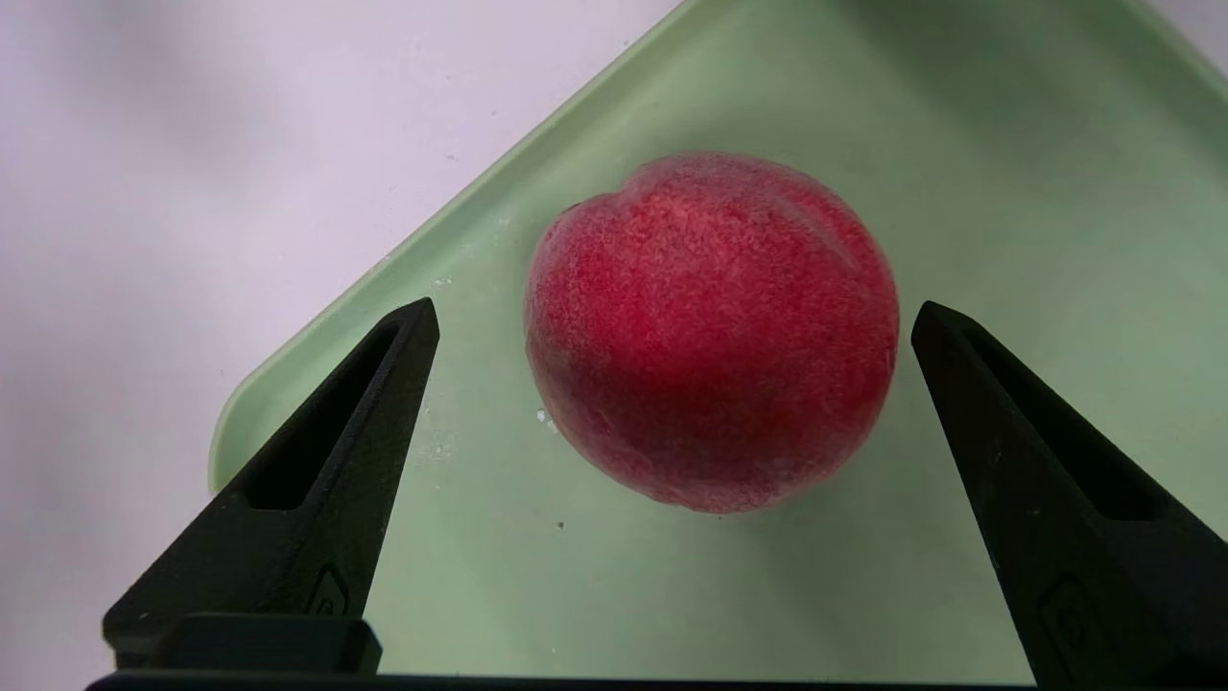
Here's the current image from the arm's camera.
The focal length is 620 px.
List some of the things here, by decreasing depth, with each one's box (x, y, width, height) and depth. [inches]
- green plastic tray: [210, 0, 1018, 682]; 5.7 in
- red peach: [525, 153, 373, 360]; 3.6 in

